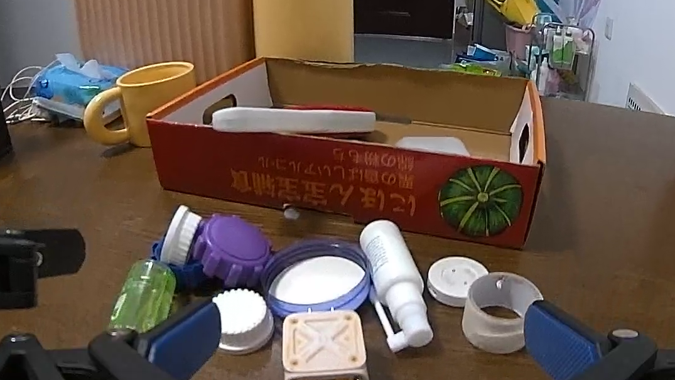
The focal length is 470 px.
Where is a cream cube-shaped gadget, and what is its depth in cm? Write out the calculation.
Location: (322, 345)
Opposite edges: (283, 367), (366, 360)
Size in pixels = √((366 − 283)² + (367 − 360)²) = 83 px
True size ≈ 3.8 cm
Distance = focal length × true size ÷ size in pixels = 470 × 3.8 ÷ 83 = 21.5 cm
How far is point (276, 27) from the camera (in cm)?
57.4
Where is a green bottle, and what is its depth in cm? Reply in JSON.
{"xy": [140, 308], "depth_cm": 23.2}
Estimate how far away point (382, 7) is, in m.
4.529
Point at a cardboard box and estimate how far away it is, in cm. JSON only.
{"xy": [479, 197], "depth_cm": 31.8}
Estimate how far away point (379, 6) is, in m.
4.534
